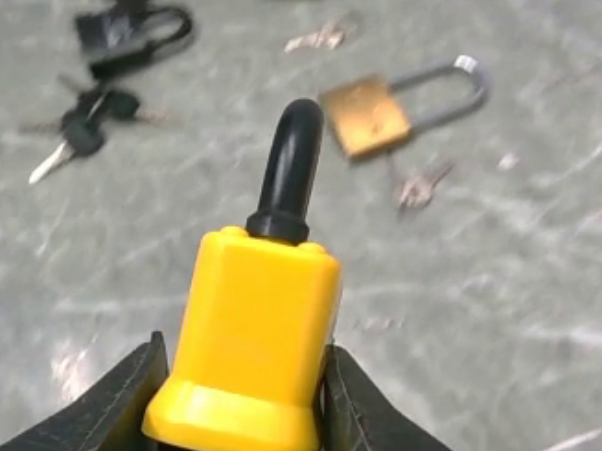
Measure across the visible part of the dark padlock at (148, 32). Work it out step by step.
Real span ≈ 8.8 cm
Edge pixels: (81, 50), (192, 21)
Apparent span = √((192 - 81)² + (50 - 21)²) = 115 px
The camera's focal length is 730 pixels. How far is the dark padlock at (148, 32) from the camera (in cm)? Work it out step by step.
Distance = focal length × real span / apparent span = 730 × 8.8 / 115 = 55.9 cm
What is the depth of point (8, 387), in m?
0.452
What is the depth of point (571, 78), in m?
0.505
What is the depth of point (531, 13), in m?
0.536
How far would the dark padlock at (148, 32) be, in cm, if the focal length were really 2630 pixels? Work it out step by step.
Distance = focal length × real span / apparent span = 2630 × 8.8 / 115 = 201.3 cm
